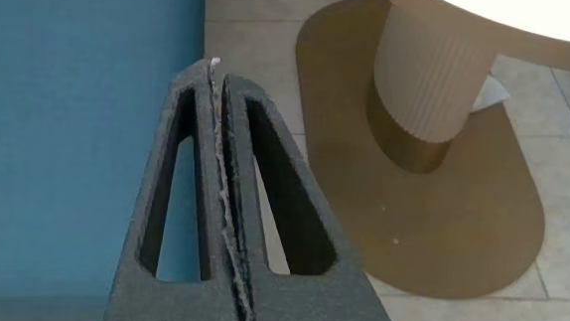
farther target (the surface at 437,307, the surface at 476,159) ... the surface at 476,159
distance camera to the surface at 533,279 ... 1.171 meters
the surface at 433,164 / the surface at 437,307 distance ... 0.260 meters
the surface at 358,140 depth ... 1.277 meters
